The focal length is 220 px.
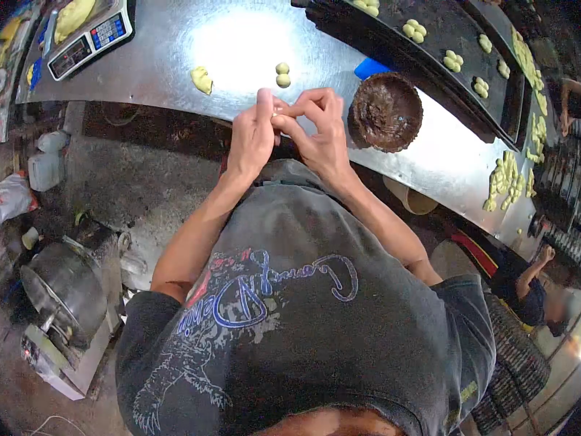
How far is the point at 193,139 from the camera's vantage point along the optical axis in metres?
1.237

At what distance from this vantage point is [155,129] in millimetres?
1113

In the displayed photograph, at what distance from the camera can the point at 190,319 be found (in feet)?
0.564

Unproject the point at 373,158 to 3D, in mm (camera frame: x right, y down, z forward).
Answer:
(237, -168, 589)

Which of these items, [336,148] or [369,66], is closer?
[336,148]

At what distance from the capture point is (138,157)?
45.57 inches

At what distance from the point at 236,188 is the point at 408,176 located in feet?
1.807

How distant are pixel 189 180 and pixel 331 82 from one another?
1.172m

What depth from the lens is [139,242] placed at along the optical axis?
140.4 centimetres

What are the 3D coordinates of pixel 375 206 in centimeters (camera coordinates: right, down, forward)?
(13.6, -1.9, 33.9)

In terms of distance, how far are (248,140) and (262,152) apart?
0.083 ft

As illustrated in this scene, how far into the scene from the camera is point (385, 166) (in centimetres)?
60.1

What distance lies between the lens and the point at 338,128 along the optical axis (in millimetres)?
277

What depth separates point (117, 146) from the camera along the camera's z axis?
107.2cm

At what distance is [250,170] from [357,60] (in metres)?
0.449

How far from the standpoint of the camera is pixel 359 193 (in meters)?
0.325

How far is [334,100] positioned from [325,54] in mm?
321

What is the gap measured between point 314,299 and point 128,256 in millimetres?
1783

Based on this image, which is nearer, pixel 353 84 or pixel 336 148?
pixel 336 148

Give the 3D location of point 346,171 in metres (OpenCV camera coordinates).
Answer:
(0.081, -0.068, 0.313)
